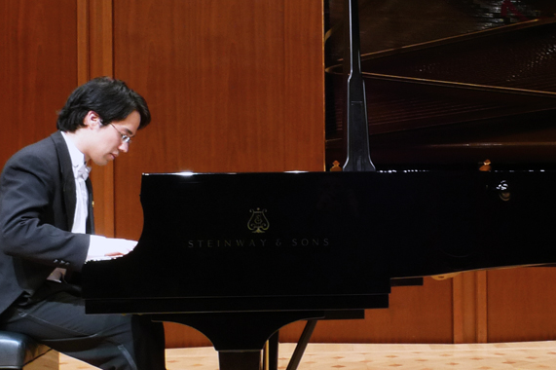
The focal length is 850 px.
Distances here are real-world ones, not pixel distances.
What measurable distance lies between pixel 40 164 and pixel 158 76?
2.57 metres

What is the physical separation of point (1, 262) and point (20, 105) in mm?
2725

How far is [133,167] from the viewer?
5.17 meters

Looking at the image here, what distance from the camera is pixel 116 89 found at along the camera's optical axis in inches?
109

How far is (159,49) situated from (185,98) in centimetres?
33

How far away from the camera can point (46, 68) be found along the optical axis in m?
5.20

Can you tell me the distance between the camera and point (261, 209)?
205 cm

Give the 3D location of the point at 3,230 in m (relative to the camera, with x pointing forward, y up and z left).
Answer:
(2.57, -0.13, 0.78)

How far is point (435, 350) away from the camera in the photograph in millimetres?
4852

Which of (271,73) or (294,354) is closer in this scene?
(294,354)

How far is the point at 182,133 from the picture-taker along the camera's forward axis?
17.0ft

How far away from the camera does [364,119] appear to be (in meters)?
2.21

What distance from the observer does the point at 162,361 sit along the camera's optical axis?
2674mm

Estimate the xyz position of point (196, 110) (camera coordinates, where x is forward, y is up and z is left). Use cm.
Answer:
(517, 45, 48)

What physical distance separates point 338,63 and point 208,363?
265 cm

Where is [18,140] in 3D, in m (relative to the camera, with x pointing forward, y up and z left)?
(5.21, 0.26, 1.50)

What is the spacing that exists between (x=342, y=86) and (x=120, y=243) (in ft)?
2.63

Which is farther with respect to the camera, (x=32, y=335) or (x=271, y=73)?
(x=271, y=73)

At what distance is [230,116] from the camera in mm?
5169

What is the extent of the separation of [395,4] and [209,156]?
2.87 m

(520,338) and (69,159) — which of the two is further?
(520,338)
